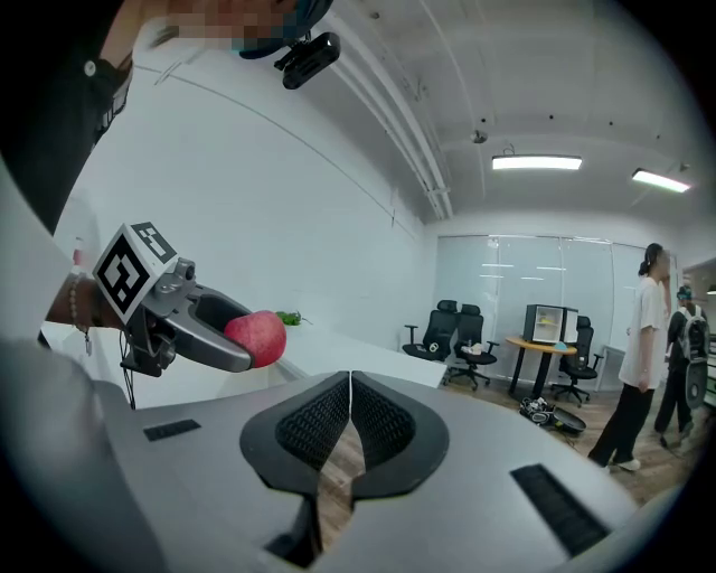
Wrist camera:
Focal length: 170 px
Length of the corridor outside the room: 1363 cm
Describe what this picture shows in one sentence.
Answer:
A wide-angle view from a gripper shows a second hand-held gripper with a red fruit at its tip beside a white surface, with office chairs, a small table and people in the room behind.
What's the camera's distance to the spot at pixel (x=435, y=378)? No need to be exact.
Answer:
0.7 metres
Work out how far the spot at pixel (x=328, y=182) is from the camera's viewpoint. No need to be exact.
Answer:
1.2 metres
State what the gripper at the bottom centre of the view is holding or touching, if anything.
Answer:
It isn't holding anything; its jaws are empty.
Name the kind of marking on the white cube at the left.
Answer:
Black-and-white square fiducial markers
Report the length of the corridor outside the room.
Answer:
1363 cm
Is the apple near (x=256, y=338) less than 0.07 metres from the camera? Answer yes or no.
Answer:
no
